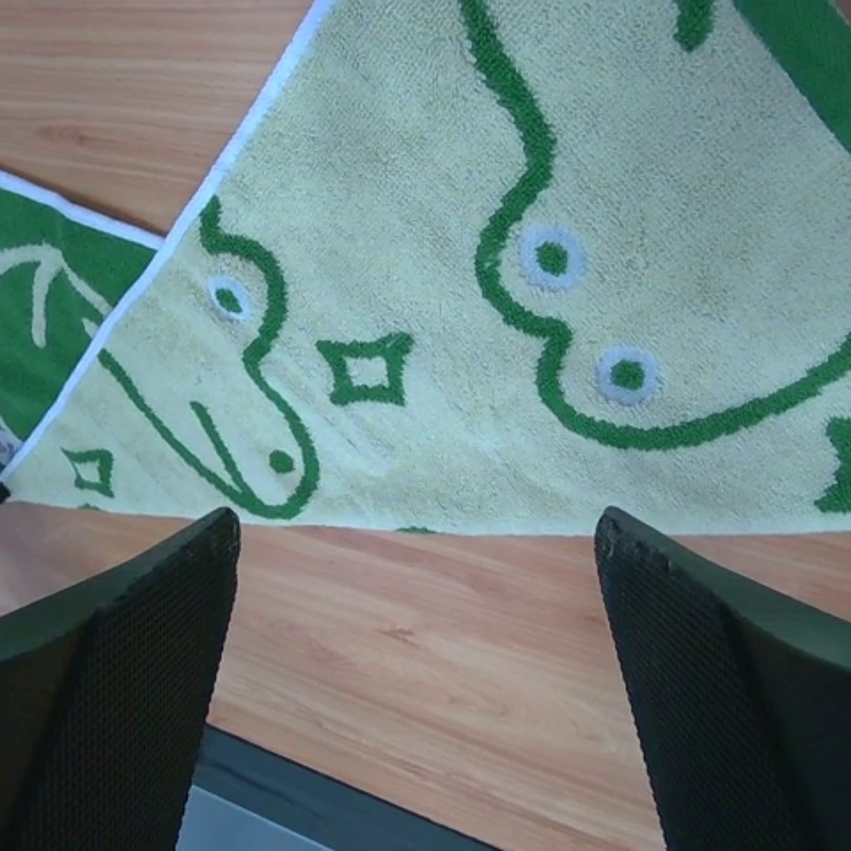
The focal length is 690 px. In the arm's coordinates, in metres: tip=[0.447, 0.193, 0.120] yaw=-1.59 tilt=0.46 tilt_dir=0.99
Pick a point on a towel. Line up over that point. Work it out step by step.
Towel: at (573, 266)
Going straight down, the gripper lands at: (537, 322)
Offset right in the image ≈ 0.010 m
Offset up in the image ≈ 0.020 m
Image right, in the arm's axes = (cos(yaw), sin(yaw)) = (cos(-1.59), sin(-1.59)) = (-0.019, -1.000)
Image up, in the arm's axes = (-sin(yaw), cos(yaw)) = (1.000, -0.019)
Move = offset right × image right + offset up × image up = 0.010 × (-0.019, -1.000) + 0.020 × (1.000, -0.019) = (0.020, -0.010) m
Goal = tip + move = (0.447, 0.193) + (0.020, -0.010) = (0.467, 0.183) m
Distance to move = √(0.020² + (-0.010)²) = 0.022 m
Lined up before moving (within 0.02 m)? 0.022 ≥ 0.02, so no
